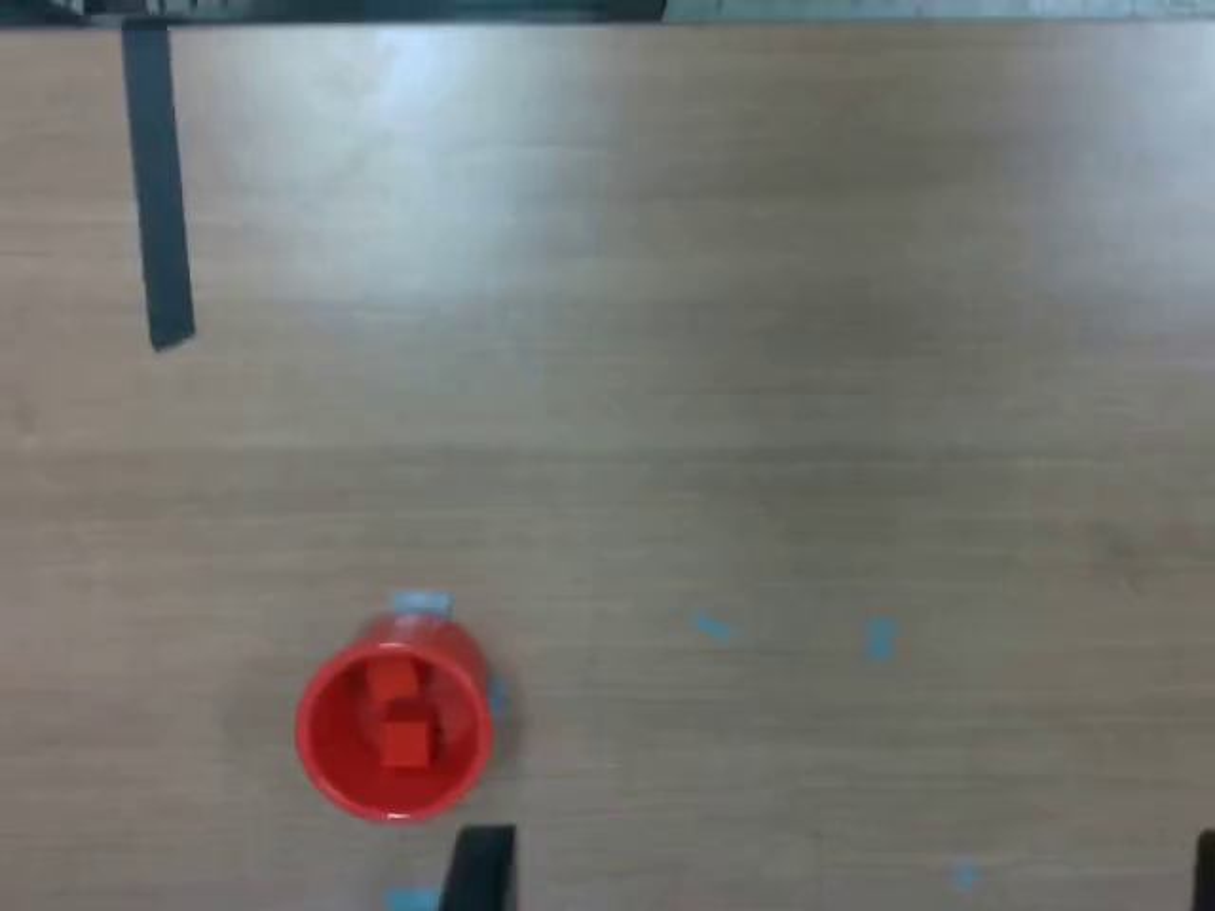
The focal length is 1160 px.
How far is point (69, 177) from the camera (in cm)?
59.0
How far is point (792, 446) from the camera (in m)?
0.621
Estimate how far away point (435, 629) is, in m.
0.613
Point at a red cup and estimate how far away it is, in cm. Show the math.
Position in the image: (393, 722)
Edges: (394, 615), (394, 820)
Apparent size = 820 − 615 = 205 px
Actual size ≈ 10.4 cm
Depth = focal length × actual size / apparent size = 1160 × 10.4 / 205 = 58.8 cm
